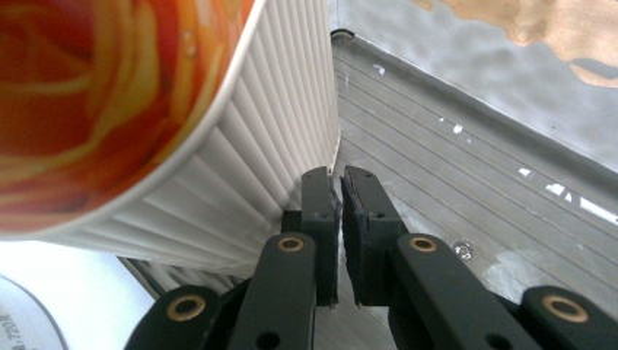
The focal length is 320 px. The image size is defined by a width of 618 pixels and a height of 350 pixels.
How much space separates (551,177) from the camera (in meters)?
0.148

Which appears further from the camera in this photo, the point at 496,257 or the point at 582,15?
the point at 496,257

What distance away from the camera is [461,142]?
16.1 centimetres

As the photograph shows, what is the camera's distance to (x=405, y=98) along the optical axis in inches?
6.86

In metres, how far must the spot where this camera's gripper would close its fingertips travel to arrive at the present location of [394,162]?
0.062

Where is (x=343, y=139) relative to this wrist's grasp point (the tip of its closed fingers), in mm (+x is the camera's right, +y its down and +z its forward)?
(10, -25, 57)

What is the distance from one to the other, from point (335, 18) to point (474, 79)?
3.57 inches

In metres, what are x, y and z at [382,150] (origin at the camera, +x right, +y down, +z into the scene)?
(0.039, -0.012, 0.165)

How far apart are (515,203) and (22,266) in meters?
0.251

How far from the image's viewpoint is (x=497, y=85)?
15.3cm

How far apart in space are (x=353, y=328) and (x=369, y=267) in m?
0.076

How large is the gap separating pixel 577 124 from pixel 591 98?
1.6 centimetres

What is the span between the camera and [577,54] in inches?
4.65

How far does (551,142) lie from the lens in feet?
0.505

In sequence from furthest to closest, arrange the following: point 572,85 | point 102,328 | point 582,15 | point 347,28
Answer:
point 347,28 > point 102,328 > point 572,85 > point 582,15

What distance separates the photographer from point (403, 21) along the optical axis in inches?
6.39

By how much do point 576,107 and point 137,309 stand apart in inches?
8.59

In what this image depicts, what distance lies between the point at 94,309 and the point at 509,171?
0.213 metres

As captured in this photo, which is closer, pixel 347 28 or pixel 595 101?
pixel 595 101

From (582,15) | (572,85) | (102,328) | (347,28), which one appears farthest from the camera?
(347,28)

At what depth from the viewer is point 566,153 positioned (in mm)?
151

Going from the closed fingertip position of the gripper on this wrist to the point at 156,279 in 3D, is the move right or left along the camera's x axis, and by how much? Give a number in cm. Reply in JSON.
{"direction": "left", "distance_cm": 8.3}

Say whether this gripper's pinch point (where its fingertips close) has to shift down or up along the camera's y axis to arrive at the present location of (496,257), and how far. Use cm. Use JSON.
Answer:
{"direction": "down", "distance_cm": 3.0}

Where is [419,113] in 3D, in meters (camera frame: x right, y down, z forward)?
(0.059, -0.033, 0.170)

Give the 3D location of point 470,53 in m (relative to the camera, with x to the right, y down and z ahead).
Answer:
(0.077, -0.058, 0.150)

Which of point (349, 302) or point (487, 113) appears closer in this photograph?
point (349, 302)

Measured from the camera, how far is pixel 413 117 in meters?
0.170
